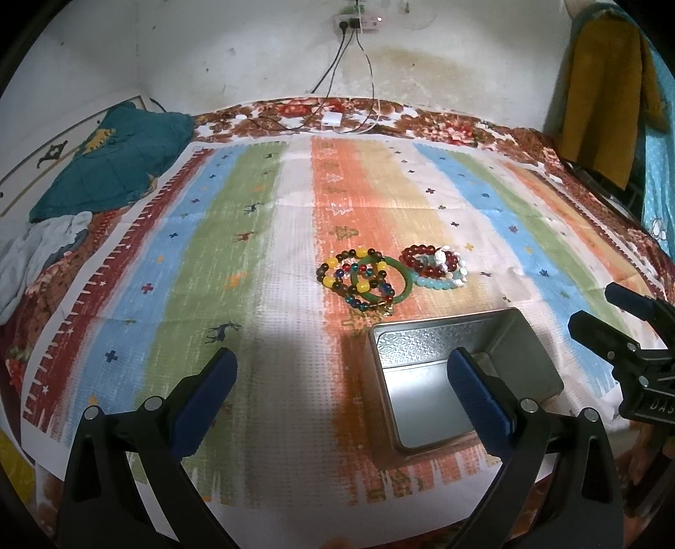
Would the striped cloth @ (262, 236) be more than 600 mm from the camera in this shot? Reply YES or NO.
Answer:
NO
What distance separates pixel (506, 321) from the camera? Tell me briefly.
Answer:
The estimated depth of pixel (506, 321) from the camera is 200 mm.
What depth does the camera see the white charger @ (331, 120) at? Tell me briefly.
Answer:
The white charger @ (331, 120) is at a depth of 820 mm.
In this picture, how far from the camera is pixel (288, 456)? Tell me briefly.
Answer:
The camera sees pixel (288, 456) at a depth of 159 mm.
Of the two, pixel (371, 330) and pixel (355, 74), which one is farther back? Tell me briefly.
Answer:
Of pixel (371, 330) and pixel (355, 74), the one farther from the camera is pixel (355, 74).
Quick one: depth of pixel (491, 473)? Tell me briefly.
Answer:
The distance between the lens and pixel (491, 473) is 145 mm.
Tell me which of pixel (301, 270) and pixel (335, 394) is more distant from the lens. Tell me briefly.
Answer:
Of pixel (301, 270) and pixel (335, 394), the more distant from the viewpoint is pixel (301, 270).
